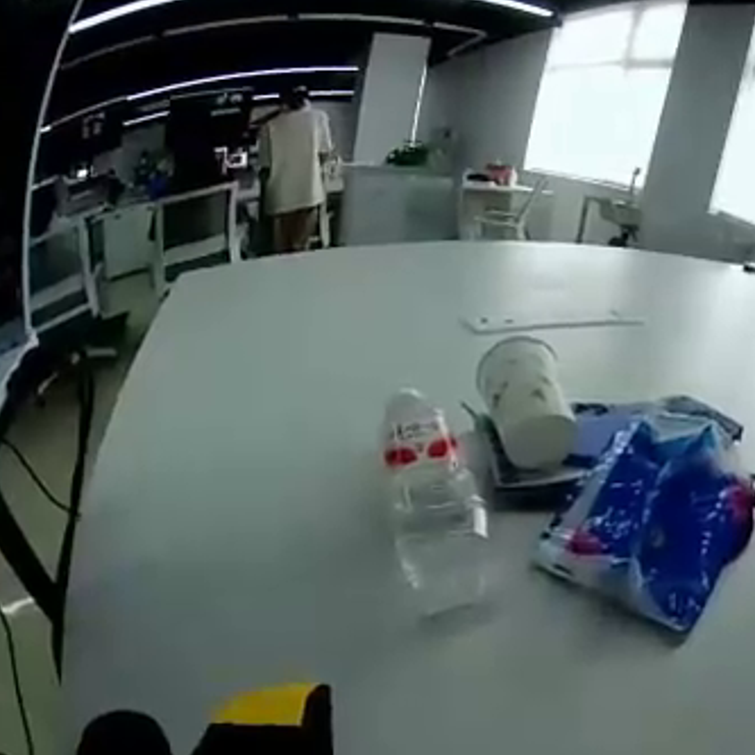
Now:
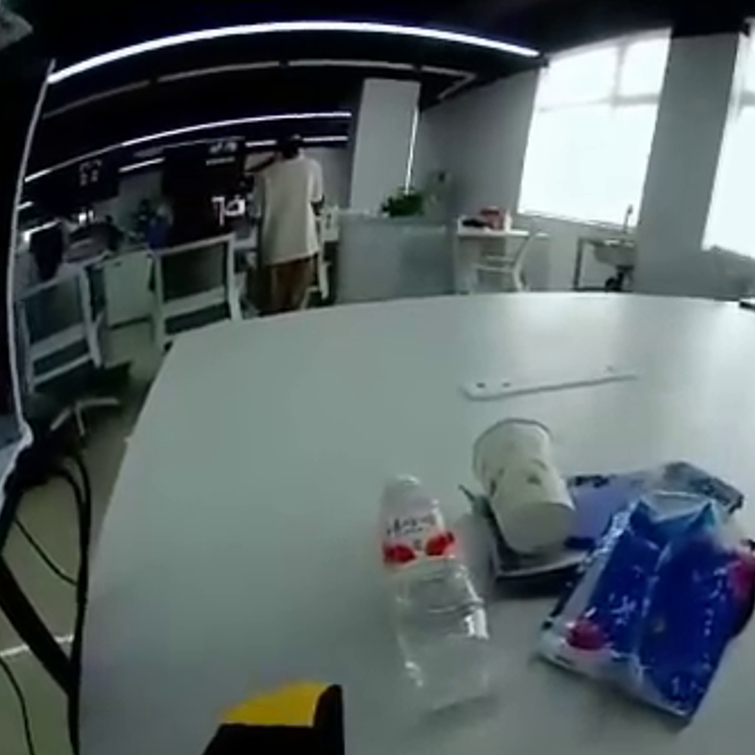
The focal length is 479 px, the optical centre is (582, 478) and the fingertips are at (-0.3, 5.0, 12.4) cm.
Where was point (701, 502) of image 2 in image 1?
[702, 424]
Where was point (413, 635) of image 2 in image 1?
[412, 537]
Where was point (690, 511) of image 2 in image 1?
[690, 432]
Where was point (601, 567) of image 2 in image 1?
[601, 482]
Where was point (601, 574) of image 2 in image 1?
[601, 488]
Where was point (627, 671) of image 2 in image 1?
[626, 579]
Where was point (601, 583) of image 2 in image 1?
[601, 497]
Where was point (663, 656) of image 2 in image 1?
[661, 570]
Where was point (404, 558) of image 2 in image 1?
[406, 460]
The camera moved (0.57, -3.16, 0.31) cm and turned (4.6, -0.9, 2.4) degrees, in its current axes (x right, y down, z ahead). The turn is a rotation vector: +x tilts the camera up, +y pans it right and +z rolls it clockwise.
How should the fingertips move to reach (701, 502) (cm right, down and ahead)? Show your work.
Same point in image 1: (702, 424)
Lens distortion: small
With the camera's turn undone = (702, 424) rotated by (-4.6, 0.9, -2.4) degrees = (708, 457)
Parallax in y = 457 - 502 = -45 px
Pixels from centre = 457 - 478 = -21 px
Depth = (focal length · move down - pixels from centre · move ahead) / parallax = (479 · (-3.16) - (-21) · 0.31) / (-45) = (-1513.64 - (-6.51)) / (-45) = -1507.13 / (-45) = 33.5 cm
Right of the camera ≈ 8.6 cm
Down from the camera ≈ 1.7 cm
From the fingertips = (right, down, depth) - fingertips = (8.6, 1.7, 33.5) - (-0.3, 5.0, 12.4) = (8.9, -3.3, 21.1) cm
Is that point where the fingertips would close? no
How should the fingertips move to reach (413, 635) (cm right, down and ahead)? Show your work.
Same point in image 1: (412, 537)
Lens distortion: too large to triangulate
Estimated depth ≈ 23.9 cm
Right of the camera ≈ -9.2 cm
Down from the camera ≈ 8.6 cm
From the fingertips = (right, down, depth) - fingertips = (-9.2, 8.6, 23.9) - (-0.3, 5.0, 12.4) = (-8.9, 3.6, 11.5) cm
Is that point where the fingertips would close? no
